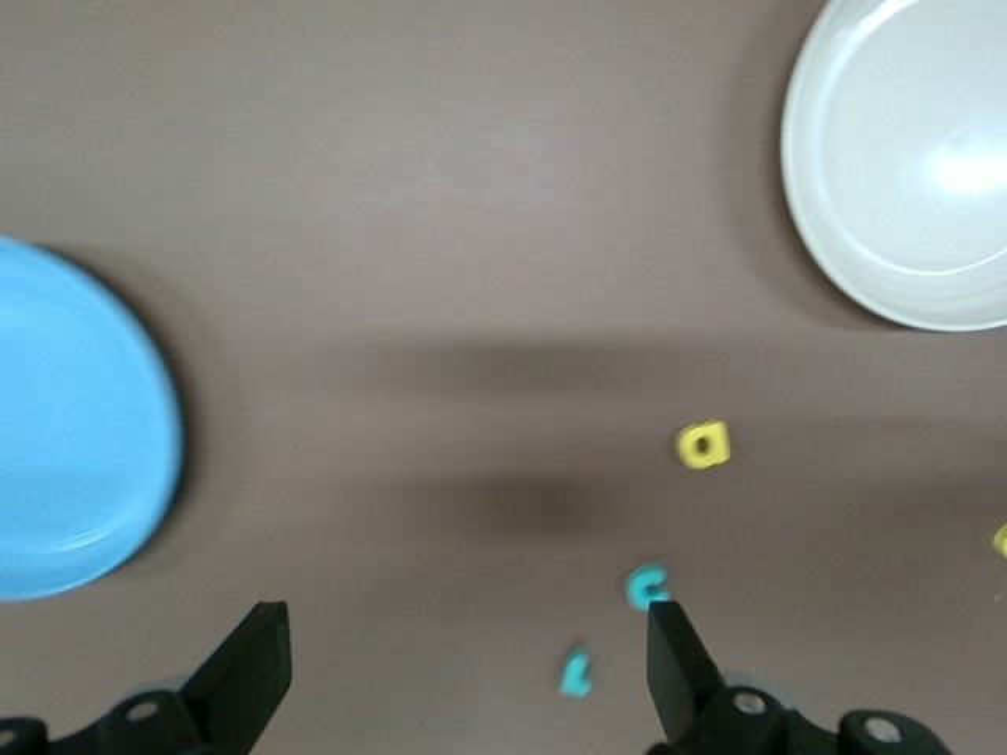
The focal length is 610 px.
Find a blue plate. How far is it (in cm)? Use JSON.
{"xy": [88, 401], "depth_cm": 33.2}
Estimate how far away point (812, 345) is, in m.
0.341
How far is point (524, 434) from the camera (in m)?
0.349
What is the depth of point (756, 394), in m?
0.347
